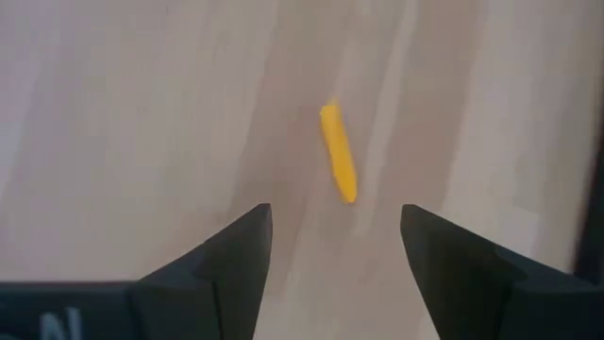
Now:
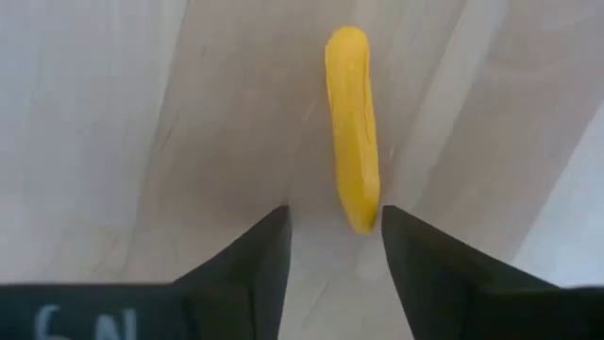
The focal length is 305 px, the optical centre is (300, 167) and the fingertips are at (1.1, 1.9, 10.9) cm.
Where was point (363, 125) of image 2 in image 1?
[343, 147]
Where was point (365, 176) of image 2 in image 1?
[348, 168]
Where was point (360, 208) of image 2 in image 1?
[346, 186]
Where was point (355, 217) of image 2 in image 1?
[345, 192]
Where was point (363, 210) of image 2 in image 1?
[348, 186]
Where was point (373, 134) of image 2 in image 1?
[348, 150]
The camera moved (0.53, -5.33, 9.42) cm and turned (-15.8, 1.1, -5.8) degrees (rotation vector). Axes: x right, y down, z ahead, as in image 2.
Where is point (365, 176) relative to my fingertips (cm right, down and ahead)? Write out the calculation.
Match in image 1: (348, 168)
Lens distortion: small
With the camera's turn undone = (348, 168) rotated by (15.8, -1.1, 5.8) degrees = (348, 87)
Shift in y = 87 - 176 = -89 px
Pixels from centre = 87 - 167 = -80 px
Depth = (focal length * move down - pixels from centre * move ahead) / shift = (305 * (-5.33) - (-80) * 9.42) / (-89) = (-1625.65 - (-753.6)) / (-89) = -872.05 / (-89) = 9.8 cm
Right of the camera = (x - centre x) * depth / focal length = (365 - 300) * 9.8 / 305 = 2.1 cm
Down from the camera = (y - centre y) * depth / focal length = (176 - 167) * 9.8 / 305 = 0.3 cm
From the fingertips = (right, down, depth) - fingertips = (2.1, 0.3, 9.8) - (1.1, 1.9, 10.9) = (1.0, -1.6, -1.1) cm
Between the fingers? no
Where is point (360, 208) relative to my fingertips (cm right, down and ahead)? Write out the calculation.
Match in image 1: (346, 186)
Lens distortion: small
With the camera's turn undone = (346, 186) rotated by (15.8, -1.1, 5.8) degrees = (343, 105)
Shift in y = 105 - 208 = -103 px
Pixels from centre = 105 - 167 = -62 px
Depth = (focal length * move down - pixels from centre * move ahead) / shift = (305 * (-5.33) - (-62) * 9.42) / (-103) = (-1625.65 - (-584.04)) / (-103) = -1041.61 / (-103) = 10.1 cm
Right of the camera = (x - centre x) * depth / focal length = (360 - 300) * 10.1 / 305 = 2.0 cm
Down from the camera = (y - centre y) * depth / focal length = (208 - 167) * 10.1 / 305 = 1.4 cm
From the fingertips = (right, down, depth) - fingertips = (2.0, 1.4, 10.1) - (1.1, 1.9, 10.9) = (0.9, -0.5, -0.8) cm
Between the fingers? yes
